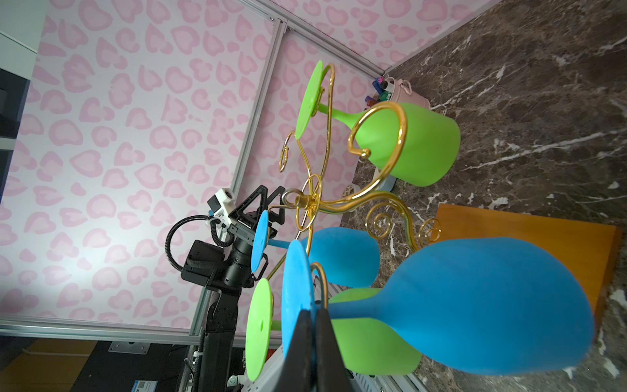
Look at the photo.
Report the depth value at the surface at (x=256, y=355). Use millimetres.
187
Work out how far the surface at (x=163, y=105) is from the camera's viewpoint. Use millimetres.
657
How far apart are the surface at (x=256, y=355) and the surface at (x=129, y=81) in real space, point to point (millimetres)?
775
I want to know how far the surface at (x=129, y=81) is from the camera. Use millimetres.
625
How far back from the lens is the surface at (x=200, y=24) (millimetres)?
657
